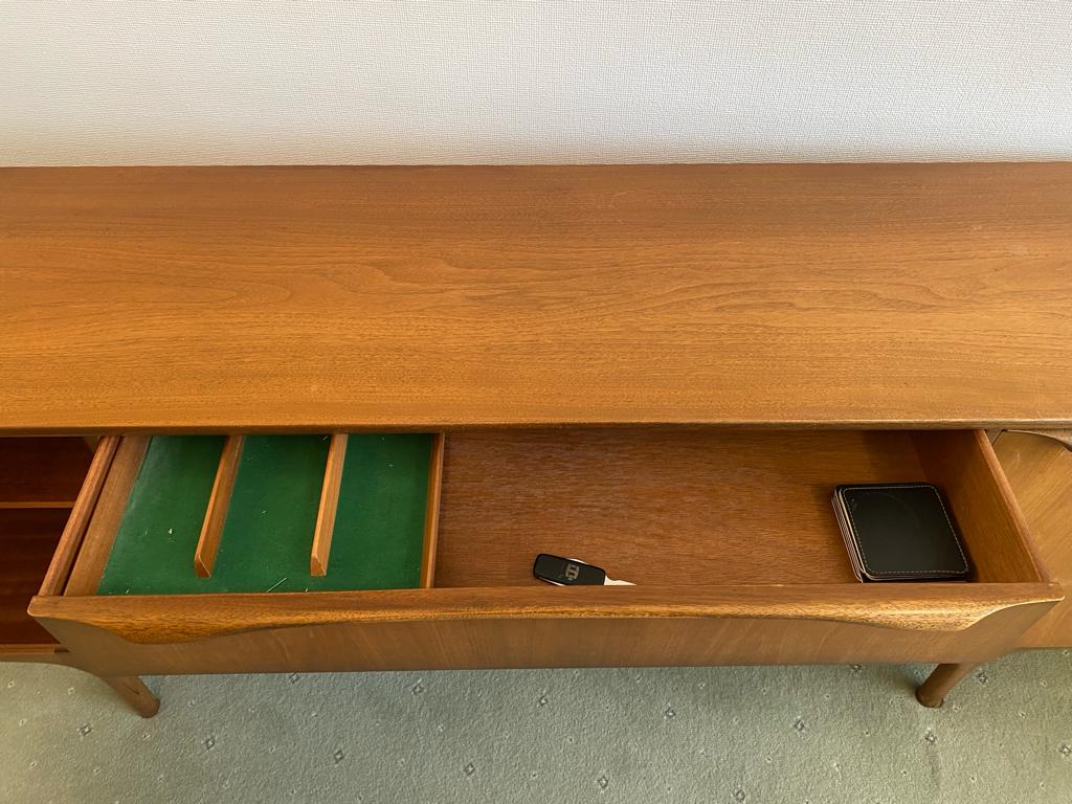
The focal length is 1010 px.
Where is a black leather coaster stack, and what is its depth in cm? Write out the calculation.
Location: (899, 533)
Edge pixels: (833, 500), (968, 566)
Size in the image = √((968 − 833)² + (566 − 500)²) = 150 px
Actual size ≈ 12.4 cm
Depth = focal length × actual size / size in the image = 1010 × 12.4 / 150 = 83.5 cm
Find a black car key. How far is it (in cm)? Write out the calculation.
Location: (572, 573)
Edge pixels: (533, 565), (632, 584)
Size in the image = √((632 − 533)² + (584 − 565)²) = 101 px
Actual size ≈ 8.4 cm
Depth = focal length × actual size / size in the image = 1010 × 8.4 / 101 = 84.0 cm
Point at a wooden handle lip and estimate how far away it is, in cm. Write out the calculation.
Location: (518, 606)
Edge pixels: (30, 613), (1058, 598)
Size in the image = √((1058 − 30)² + (613 − 598)²) = 1028 px
Actual size ≈ 71.9 cm
Depth = focal length × actual size / size in the image = 1010 × 71.9 / 1028 = 70.6 cm
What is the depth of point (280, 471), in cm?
84.2
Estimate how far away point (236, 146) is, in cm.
88.3
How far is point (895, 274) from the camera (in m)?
0.803
